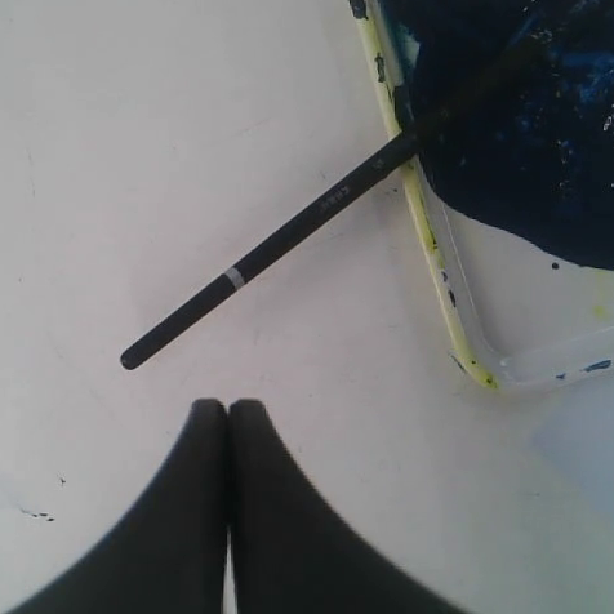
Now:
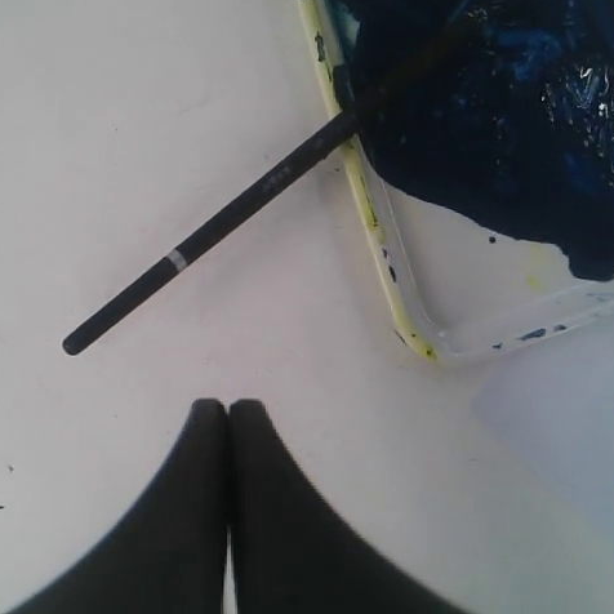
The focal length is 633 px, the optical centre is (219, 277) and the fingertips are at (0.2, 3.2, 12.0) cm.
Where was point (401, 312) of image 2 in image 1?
[461, 338]
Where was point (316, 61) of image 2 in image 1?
[376, 81]
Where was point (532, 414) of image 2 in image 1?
[595, 449]
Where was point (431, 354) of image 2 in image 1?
[491, 382]
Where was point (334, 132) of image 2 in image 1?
[394, 152]
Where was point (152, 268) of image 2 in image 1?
[210, 285]
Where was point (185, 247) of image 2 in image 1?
[242, 264]
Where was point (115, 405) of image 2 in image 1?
[168, 423]
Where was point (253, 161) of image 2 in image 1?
[308, 181]
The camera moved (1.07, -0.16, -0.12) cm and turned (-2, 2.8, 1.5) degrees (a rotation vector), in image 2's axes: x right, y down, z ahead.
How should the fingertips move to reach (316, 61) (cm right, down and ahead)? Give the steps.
In image 1: (376, 81)
Lens distortion: small
Corrected for the turn = (376, 81) rotated by (2, -2.8, -1.5) degrees = (340, 55)
Parallax in x = 340 − 316 = 24 px
Pixels from centre = 340 − 219 = 121 px
Depth = (focal length × move right − pixels from centre × move ahead) / parallax = (633 × 1.07 − 121 × (-0.12)) / 24 = (677.31 − (-14.52)) / 24 = 691.83 / 24 = 28.8 cm
Right of the camera = (x − centre x) × depth / focal length = (316 − 219) × 28.8 / 633 = 4.4 cm
Down from the camera = (y − centre y) × depth / focal length = (61 − 277) × 28.8 / 633 = -9.8 cm
From the fingertips = (right, down, depth) − fingertips = (4.4, -9.8, 28.8) − (0.2, 3.2, 12.0) = (4.2, -13.0, 16.8) cm
Between the fingers? no
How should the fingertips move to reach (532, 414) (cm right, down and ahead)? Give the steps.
In image 1: (595, 449)
Lens distortion: small
Corrected for the turn = (595, 449) rotated by (2, -2.8, -1.5) degrees = (555, 412)
Parallax in x = 555 − 532 = 23 px
Pixels from centre = 555 − 219 = 336 px
Depth = (focal length × move right − pixels from centre × move ahead) / parallax = (633 × 1.07 − 336 × (-0.12)) / 23 = (677.31 − (-40.32)) / 23 = 717.63 / 23 = 31.2 cm
Right of the camera ≈ 15.2 cm
Down from the camera ≈ 6.7 cm
From the fingertips = (right, down, depth) − fingertips = (15.2, 6.7, 31.2) − (0.2, 3.2, 12.0) = (15.0, 3.5, 19.2) cm
Between the fingers? no
